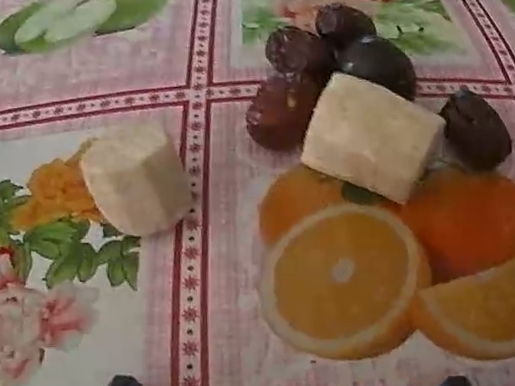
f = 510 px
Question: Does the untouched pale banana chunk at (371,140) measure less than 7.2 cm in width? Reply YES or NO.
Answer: YES

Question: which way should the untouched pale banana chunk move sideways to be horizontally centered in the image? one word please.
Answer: Left

